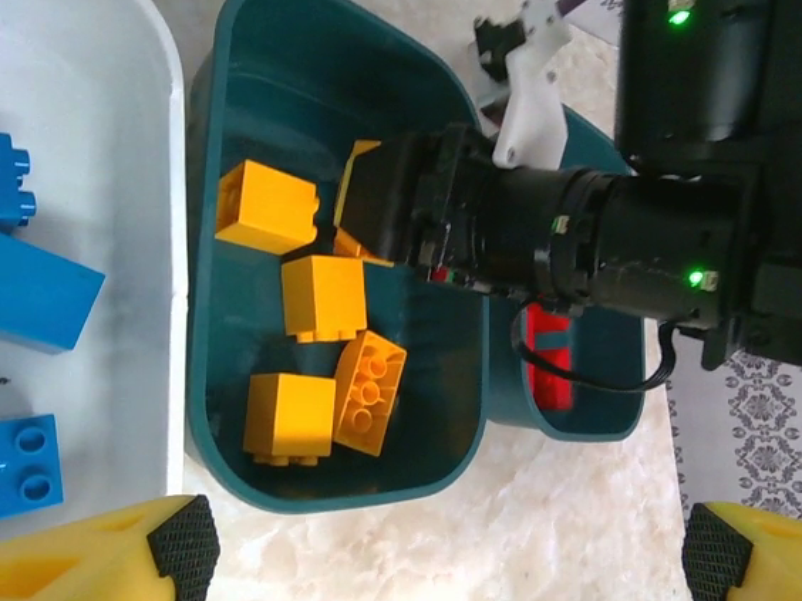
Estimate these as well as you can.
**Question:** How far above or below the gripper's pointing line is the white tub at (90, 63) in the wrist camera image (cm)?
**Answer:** up: 7

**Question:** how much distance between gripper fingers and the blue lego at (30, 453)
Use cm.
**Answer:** 17

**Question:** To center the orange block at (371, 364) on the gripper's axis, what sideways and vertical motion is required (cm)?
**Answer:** left: 5, down: 9

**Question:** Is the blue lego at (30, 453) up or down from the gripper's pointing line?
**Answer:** down

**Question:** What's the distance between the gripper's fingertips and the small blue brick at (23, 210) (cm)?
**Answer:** 21

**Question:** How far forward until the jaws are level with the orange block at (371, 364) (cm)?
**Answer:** 21

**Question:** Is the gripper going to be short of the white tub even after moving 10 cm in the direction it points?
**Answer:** Yes

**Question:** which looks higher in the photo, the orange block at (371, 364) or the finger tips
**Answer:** The orange block at (371, 364)

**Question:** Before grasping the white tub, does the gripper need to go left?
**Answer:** Yes

